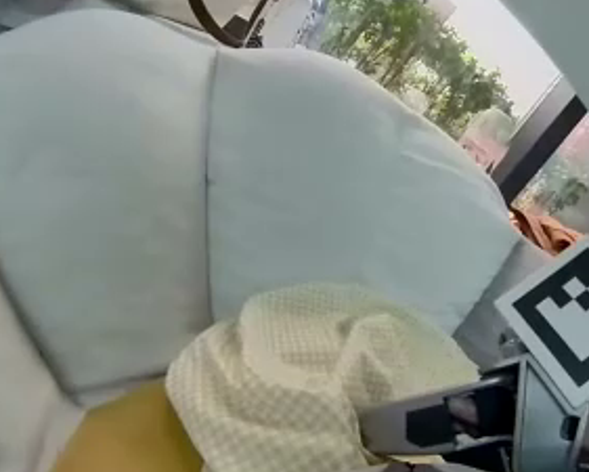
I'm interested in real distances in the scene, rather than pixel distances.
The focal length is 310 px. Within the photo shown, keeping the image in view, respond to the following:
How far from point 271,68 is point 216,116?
0.088 m

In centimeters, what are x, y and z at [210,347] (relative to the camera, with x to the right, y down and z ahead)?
(-6.1, 7.4, 22.1)

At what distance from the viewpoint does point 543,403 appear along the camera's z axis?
0.310 feet

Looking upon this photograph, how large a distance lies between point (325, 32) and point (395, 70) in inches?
9.74

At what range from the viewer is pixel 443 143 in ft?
1.387

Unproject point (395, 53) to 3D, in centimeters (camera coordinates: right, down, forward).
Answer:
(28.3, -60.4, 96.6)

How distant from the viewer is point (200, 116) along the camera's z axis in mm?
323

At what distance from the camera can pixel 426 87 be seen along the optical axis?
3.274 feet

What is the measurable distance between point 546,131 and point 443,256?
67.5 cm

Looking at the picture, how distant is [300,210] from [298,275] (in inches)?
2.64

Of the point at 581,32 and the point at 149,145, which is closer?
the point at 149,145

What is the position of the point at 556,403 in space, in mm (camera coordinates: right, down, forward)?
(109, 70, 91)

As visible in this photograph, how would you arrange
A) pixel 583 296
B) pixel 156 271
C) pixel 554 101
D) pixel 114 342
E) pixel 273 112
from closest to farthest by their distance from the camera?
1. pixel 583 296
2. pixel 114 342
3. pixel 156 271
4. pixel 273 112
5. pixel 554 101

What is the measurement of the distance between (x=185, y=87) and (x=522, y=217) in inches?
34.30

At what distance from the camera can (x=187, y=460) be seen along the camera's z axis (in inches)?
7.11

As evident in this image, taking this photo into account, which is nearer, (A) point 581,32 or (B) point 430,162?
(B) point 430,162

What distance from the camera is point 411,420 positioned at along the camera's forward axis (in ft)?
0.498

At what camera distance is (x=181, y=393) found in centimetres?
19.3

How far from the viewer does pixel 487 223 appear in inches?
14.98

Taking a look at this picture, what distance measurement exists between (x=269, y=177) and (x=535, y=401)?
302mm

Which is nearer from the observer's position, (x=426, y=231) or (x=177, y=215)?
(x=177, y=215)

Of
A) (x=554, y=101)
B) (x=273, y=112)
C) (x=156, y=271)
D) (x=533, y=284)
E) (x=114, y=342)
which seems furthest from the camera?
(x=554, y=101)

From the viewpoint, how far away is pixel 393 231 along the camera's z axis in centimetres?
36.6
